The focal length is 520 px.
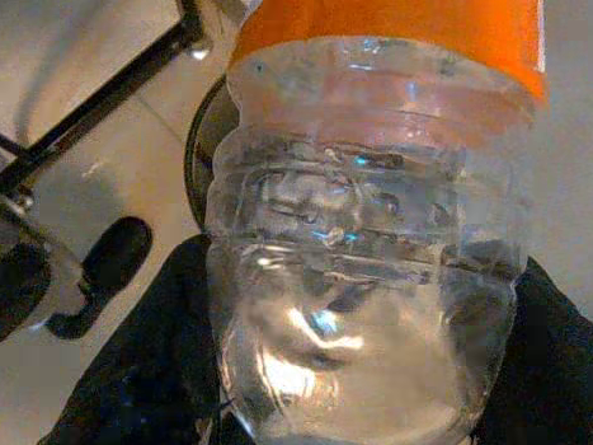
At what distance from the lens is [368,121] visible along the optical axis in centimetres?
6.7

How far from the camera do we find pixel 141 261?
0.684m

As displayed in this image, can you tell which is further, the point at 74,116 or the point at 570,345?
the point at 74,116

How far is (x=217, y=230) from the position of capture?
7.7 cm

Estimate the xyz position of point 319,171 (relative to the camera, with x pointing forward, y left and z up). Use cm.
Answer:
(6.8, -0.3, 0.7)

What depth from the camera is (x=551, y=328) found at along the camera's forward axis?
6.8 centimetres

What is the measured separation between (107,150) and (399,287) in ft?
2.287

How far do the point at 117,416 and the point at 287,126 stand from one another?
4.3 centimetres

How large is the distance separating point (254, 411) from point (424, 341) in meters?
0.026

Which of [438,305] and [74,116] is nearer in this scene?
[438,305]

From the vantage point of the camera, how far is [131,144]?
69.8 cm

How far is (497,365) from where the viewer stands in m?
0.072

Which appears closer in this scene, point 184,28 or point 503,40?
point 503,40

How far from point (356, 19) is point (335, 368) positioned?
1.84 inches

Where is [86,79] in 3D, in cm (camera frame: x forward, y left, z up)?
(67.8, 27.7, 18.9)

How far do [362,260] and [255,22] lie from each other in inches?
1.52

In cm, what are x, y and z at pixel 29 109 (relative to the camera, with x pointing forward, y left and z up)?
(67.7, 35.2, 14.8)

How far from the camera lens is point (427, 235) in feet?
0.220

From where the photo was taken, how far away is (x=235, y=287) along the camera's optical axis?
73 millimetres

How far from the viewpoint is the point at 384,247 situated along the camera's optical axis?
67 mm
